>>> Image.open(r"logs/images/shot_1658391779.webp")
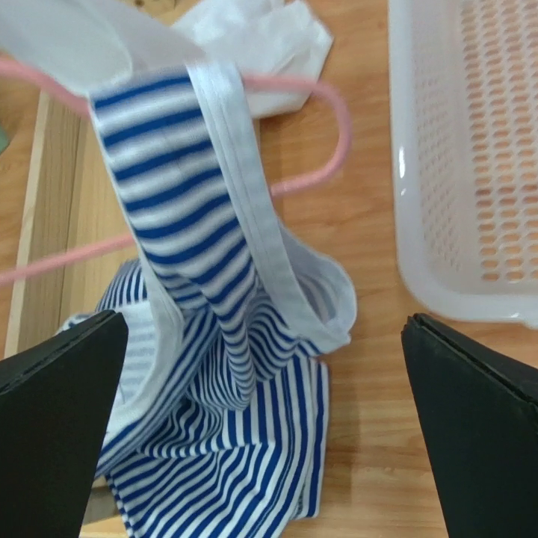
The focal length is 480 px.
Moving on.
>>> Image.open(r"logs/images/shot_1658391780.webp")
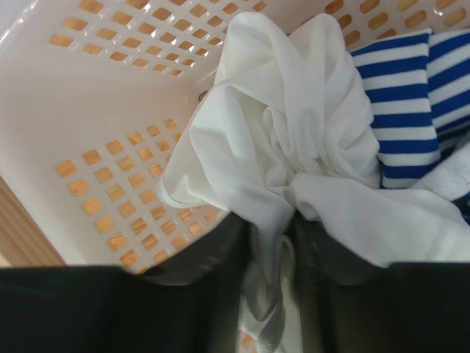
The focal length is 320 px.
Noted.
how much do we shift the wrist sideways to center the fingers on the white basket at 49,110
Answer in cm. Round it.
10 left
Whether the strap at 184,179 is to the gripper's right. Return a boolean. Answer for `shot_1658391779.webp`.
false
